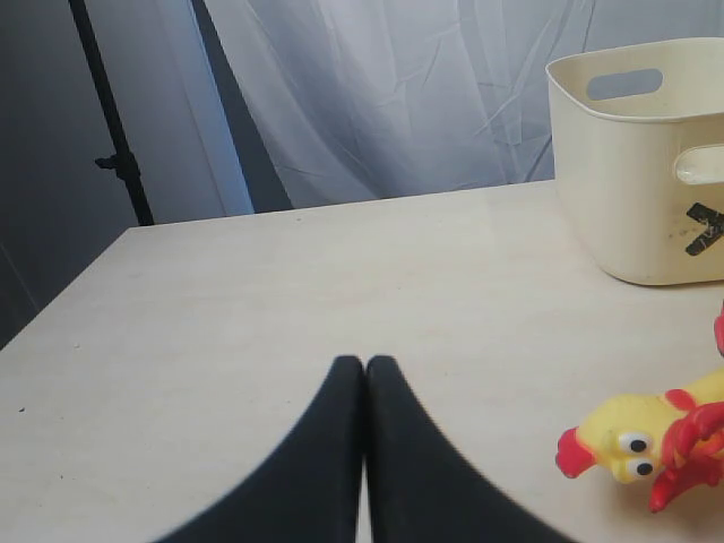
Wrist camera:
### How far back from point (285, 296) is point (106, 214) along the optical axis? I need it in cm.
Approximately 61.4 cm.

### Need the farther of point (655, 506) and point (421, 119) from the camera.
I'd go with point (421, 119).

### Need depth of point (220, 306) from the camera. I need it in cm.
Roughly 54.4 cm.

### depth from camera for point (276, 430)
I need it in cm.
Somewhere near 38.6 cm.

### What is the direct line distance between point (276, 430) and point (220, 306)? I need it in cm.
Estimated: 18.9 cm.

